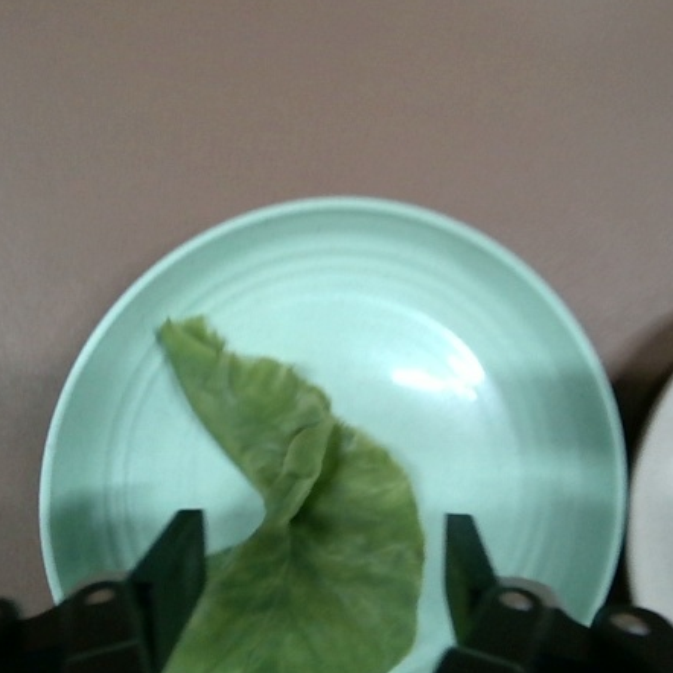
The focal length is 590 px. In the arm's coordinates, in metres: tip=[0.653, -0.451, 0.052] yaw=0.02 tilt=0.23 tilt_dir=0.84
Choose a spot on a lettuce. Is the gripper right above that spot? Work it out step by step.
Lettuce: pixel (303, 539)
Going straight down, the gripper lands at: (314, 525)
Offset right in the picture ≈ -0.004 m
Offset up in the picture ≈ -0.004 m
Picture right, in the arm's axes = (cos(yaw), sin(yaw)) = (cos(0.02), sin(0.02)) = (1.000, 0.020)
Picture up, in the arm's axes = (-sin(yaw), cos(yaw)) = (-0.020, 1.000)
Move = offset right * picture right + offset up * picture up = -0.004 * (1.000, 0.020) + (-0.004) * (-0.020, 1.000) = (-0.004, -0.004) m
Goal = tip + move = (0.653, -0.451) + (-0.004, -0.004) = (0.649, -0.455) m
Length of the move = sqrt((-0.004)^2 + (-0.004)^2) = 0.006 m
Lined up (within 0.02 m)? 0.006 < 0.02, so yes
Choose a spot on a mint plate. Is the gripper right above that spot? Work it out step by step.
Mint plate: pixel (478, 341)
Going straight down, the gripper lands at: (314, 525)
Offset right in the picture ≈ 0.062 m
Offset up in the picture ≈ 0.062 m
Picture right, in the arm's axes = (cos(yaw), sin(yaw)) = (cos(0.02), sin(0.02)) = (1.000, 0.020)
Picture up, in the arm's axes = (-sin(yaw), cos(yaw)) = (-0.020, 1.000)
Move = offset right * picture right + offset up * picture up = 0.062 * (1.000, 0.020) + 0.062 * (-0.020, 1.000) = (0.061, 0.063) m
Goal = tip + move = (0.653, -0.451) + (0.061, 0.063) = (0.714, -0.388) m
Length of the move = sqrt(0.061^2 + 0.063^2) = 0.088 m
Lined up (within 0.02 m)? 0.088 >= 0.02, so no
